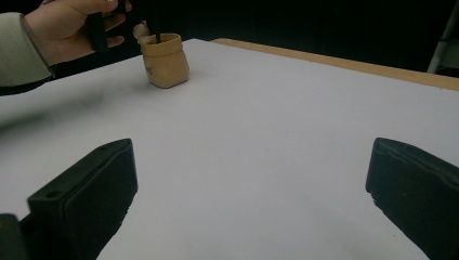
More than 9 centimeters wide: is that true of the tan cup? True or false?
False.

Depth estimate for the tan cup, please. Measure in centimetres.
39.0

